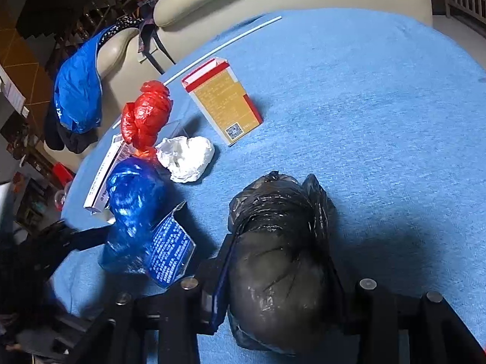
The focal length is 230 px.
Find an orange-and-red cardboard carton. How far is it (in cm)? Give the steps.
Pixel: (222, 102)
Edge pixels: (203, 114), (242, 86)
Apparent size = √((242 − 203)² + (114 − 86)²) = 48 px
Actual size ≈ 4.6 cm
Distance = focal length × actual size / apparent size = 230 × 4.6 / 48 = 22.0 cm
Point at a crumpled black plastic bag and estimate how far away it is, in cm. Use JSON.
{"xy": [282, 252], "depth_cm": 9.7}
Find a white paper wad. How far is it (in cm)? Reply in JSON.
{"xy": [187, 156], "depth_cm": 22.2}
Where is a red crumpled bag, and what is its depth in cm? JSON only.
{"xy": [145, 113], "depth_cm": 22.7}
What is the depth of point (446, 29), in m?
1.260
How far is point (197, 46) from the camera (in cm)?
65.5
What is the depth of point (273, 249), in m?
0.098
